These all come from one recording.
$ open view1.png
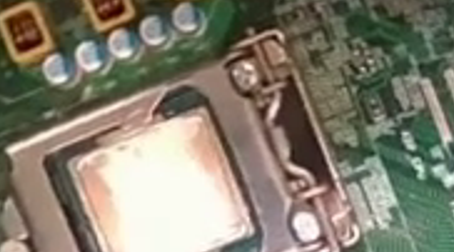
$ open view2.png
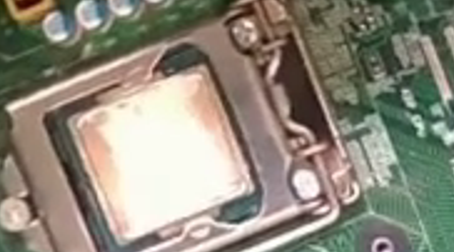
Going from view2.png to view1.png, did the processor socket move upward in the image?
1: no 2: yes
1
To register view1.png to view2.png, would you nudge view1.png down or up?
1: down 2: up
2
